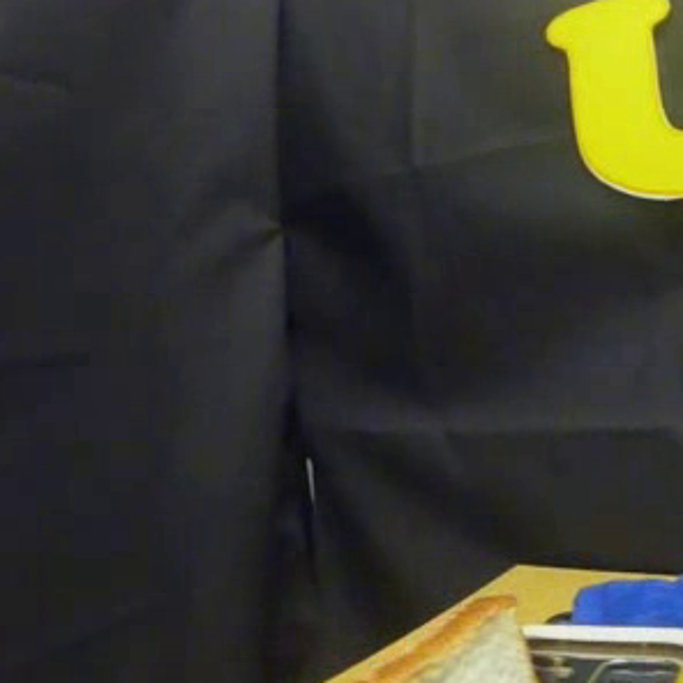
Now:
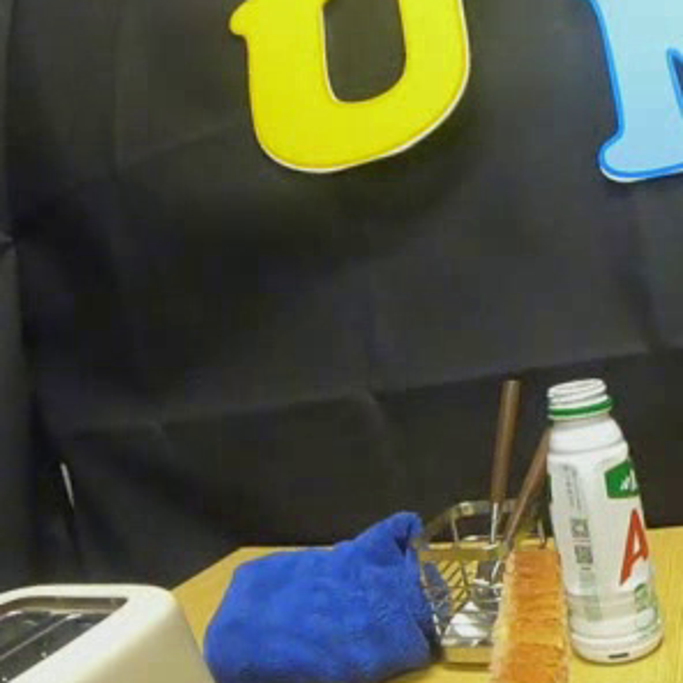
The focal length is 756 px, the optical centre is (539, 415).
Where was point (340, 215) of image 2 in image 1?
[661, 244]
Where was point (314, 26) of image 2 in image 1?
[643, 49]
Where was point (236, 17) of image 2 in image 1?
[552, 29]
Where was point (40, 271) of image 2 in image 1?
[314, 265]
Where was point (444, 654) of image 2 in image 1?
out of view
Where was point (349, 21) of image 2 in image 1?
[681, 49]
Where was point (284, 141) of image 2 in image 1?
[613, 163]
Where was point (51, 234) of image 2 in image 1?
[331, 229]
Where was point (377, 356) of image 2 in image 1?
out of view
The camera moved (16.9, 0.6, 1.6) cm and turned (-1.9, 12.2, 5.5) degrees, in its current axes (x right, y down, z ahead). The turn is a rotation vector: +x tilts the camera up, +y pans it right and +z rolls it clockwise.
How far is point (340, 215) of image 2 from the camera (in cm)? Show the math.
Match in image 1: (661, 244)
Lens distortion: too large to triangulate
Depth ≈ 75.8 cm
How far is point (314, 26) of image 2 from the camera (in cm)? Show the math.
Match in image 1: (643, 49)
Lens distortion: too large to triangulate
Depth ≈ 72.6 cm
